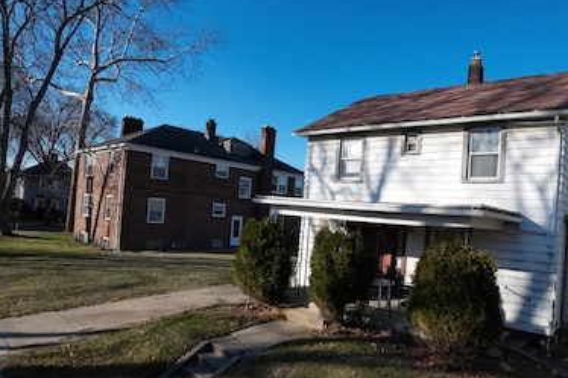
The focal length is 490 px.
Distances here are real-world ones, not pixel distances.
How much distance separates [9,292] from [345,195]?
29.1 ft

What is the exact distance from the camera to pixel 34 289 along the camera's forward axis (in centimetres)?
1348

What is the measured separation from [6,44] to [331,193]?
22552 mm

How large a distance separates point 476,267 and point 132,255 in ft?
65.9

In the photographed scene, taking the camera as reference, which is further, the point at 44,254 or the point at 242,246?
the point at 44,254

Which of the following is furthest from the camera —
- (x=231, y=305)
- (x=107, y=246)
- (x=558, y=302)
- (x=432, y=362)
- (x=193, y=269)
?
(x=107, y=246)

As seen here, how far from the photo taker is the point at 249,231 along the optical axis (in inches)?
437

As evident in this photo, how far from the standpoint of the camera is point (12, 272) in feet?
53.5

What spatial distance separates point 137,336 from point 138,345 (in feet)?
1.70

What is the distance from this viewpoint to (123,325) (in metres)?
10.1

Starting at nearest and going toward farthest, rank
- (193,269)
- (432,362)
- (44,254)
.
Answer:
(432,362), (193,269), (44,254)

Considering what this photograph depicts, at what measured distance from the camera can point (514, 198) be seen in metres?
10.0

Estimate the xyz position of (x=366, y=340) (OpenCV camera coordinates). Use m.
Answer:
(1.45, 2.66, 8.24)

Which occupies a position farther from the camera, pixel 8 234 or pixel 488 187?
pixel 8 234

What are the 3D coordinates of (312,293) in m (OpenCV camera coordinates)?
(0.55, 2.02, 9.27)

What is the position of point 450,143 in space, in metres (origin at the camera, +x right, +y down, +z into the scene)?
(3.90, -1.07, 11.22)

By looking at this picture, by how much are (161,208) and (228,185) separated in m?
4.94

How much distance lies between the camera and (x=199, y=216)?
3112 cm

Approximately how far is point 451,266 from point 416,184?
476 cm

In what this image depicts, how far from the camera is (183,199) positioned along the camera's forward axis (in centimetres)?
3029

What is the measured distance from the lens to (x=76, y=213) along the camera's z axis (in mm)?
34597

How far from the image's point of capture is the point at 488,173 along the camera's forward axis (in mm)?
10550

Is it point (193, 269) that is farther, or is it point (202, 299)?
point (193, 269)
